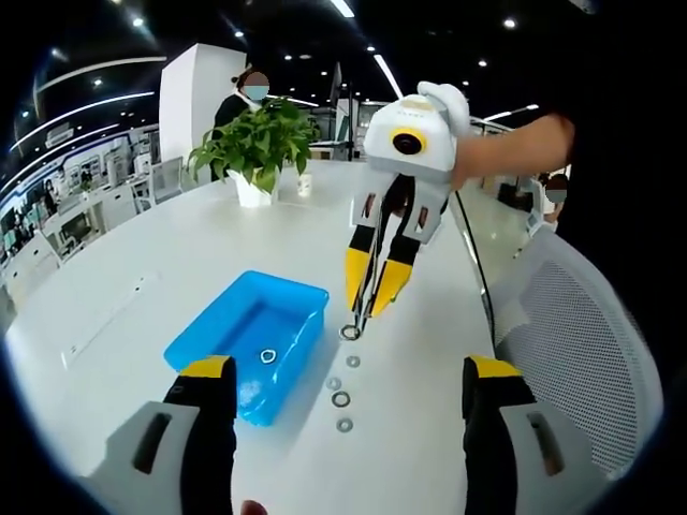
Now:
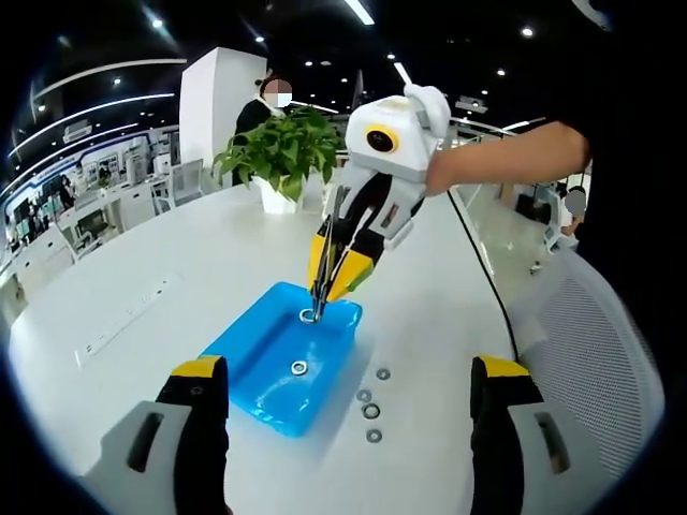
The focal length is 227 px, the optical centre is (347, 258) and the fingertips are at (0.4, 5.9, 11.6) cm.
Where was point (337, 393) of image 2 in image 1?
[306, 380]
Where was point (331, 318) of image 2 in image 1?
[299, 304]
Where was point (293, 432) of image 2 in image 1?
[262, 421]
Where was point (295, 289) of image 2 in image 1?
[265, 277]
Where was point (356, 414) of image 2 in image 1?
[326, 402]
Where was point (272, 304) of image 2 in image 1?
[241, 293]
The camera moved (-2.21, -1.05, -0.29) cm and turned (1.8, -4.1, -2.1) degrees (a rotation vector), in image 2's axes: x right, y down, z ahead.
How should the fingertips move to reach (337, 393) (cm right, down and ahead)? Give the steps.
Same point in image 1: (306, 380)
Lens distortion: too large to triangulate
Estimated depth ~ 21.2 cm
Right of the camera ~ -1.1 cm
Down from the camera ~ 14.4 cm
Offset = (right, down, depth) - fingertips = (-1.1, 14.4, 21.2) - (0.4, 5.9, 11.6) = (-1.5, 8.5, 9.6) cm
Would the fingertips close on that exact spot? no
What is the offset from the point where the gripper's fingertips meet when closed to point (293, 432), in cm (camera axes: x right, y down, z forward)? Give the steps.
Same point in image 1: (262, 421)
Lens distortion: too large to triangulate
Estimated depth ~ 14.8 cm
Right of the camera ~ -4.6 cm
Down from the camera ~ 15.0 cm
Offset = (right, down, depth) - fingertips = (-4.6, 15.0, 14.8) - (0.4, 5.9, 11.6) = (-5.0, 9.1, 3.2) cm
Would the fingertips close on that exact spot? no
